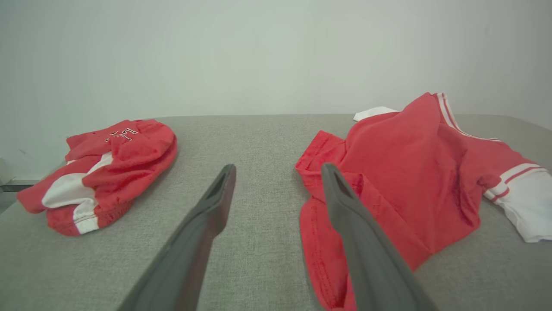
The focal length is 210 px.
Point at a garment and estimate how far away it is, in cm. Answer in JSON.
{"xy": [420, 169], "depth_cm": 23.4}
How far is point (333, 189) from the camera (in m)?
0.090
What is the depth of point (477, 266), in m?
0.185
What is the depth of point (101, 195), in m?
0.208
